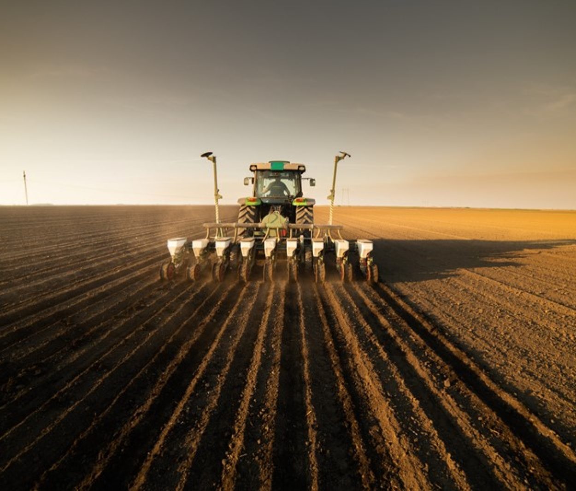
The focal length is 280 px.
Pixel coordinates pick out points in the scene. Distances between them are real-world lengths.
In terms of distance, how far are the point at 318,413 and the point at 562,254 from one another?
11473 mm

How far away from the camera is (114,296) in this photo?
4949 mm

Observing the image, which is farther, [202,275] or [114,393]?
[202,275]

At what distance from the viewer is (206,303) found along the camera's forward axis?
465 centimetres

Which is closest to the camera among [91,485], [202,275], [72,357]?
[91,485]

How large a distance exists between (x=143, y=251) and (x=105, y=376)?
24.8 feet

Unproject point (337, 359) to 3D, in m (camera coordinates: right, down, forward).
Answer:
(0.53, 1.23, 2.97)

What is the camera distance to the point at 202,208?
6147 cm

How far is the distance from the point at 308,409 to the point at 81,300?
4.50m

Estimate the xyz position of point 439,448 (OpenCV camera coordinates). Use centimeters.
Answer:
(105, 140, 191)

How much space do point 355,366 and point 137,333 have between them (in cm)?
273

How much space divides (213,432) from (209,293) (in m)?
3.28

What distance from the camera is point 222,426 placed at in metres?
2.08

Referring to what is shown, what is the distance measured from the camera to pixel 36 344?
330 cm

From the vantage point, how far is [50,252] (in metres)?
8.80

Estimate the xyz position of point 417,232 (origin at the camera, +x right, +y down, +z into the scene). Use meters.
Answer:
(7.72, -0.80, 16.44)

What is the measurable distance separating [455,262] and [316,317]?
232 inches

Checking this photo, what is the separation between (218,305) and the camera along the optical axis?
4527 mm

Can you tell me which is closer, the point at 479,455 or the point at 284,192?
the point at 479,455

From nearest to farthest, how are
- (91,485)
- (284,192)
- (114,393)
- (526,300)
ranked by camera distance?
(91,485)
(114,393)
(526,300)
(284,192)

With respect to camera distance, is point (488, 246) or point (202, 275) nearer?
point (202, 275)

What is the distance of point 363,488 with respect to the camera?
1.63 metres

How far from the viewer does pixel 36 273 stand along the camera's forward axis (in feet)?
21.0
